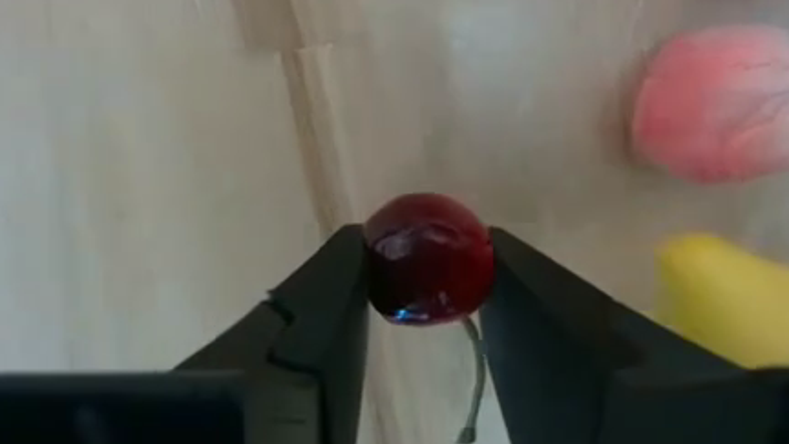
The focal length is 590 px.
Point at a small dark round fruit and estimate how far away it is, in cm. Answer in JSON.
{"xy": [428, 240], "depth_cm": 8.9}
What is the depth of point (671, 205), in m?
0.109
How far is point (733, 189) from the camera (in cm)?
10.9
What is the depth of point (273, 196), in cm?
10.8
